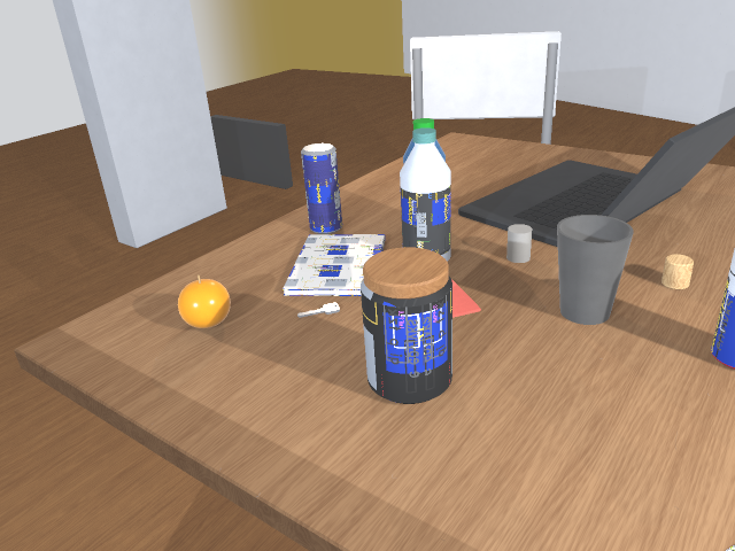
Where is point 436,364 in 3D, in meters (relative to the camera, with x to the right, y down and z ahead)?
(0.066, 0.084, 0.590)

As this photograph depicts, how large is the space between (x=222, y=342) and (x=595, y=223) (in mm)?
455

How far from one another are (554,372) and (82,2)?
2308 mm

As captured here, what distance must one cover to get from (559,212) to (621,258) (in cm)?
31.2

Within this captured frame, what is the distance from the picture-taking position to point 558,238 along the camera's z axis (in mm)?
692

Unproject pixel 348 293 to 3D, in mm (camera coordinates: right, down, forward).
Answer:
(-25, 23, 808)

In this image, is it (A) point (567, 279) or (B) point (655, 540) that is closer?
(B) point (655, 540)

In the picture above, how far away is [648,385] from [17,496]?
1.449m

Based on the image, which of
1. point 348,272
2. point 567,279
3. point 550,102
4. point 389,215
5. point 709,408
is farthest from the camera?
point 550,102

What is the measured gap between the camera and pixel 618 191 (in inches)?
40.82

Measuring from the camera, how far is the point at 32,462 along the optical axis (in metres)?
1.565

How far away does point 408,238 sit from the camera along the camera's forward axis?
0.859m

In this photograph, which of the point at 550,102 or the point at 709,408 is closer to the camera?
the point at 709,408

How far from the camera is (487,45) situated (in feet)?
5.806

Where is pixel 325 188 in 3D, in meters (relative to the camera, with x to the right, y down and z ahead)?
(-0.064, -0.132, 0.949)

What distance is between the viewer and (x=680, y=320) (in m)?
0.709

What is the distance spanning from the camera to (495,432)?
0.568 metres

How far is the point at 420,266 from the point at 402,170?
287 millimetres

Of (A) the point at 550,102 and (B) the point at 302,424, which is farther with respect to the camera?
(A) the point at 550,102

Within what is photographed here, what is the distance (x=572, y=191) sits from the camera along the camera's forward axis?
1.050 metres

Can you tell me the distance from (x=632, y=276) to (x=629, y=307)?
81 millimetres

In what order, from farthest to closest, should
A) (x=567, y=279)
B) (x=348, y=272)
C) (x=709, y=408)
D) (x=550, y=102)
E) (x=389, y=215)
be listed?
1. (x=550, y=102)
2. (x=389, y=215)
3. (x=348, y=272)
4. (x=567, y=279)
5. (x=709, y=408)

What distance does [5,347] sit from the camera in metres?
2.053
